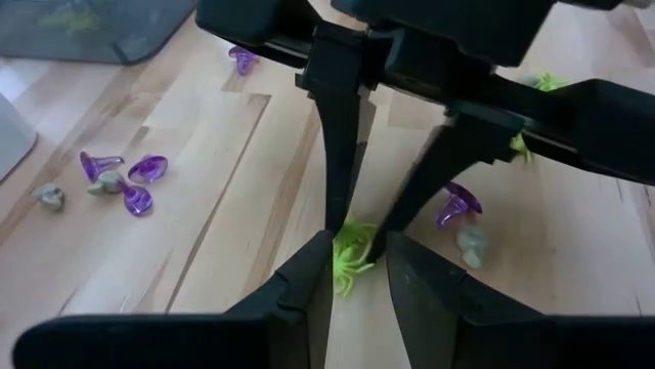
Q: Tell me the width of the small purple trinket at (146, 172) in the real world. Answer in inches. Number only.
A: 0.6
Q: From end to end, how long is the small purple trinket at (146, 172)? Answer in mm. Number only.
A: 22
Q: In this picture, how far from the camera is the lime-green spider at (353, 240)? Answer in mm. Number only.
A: 167
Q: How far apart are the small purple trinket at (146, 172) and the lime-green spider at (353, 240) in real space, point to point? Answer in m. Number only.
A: 0.138
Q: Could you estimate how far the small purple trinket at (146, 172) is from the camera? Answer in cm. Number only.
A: 20.7
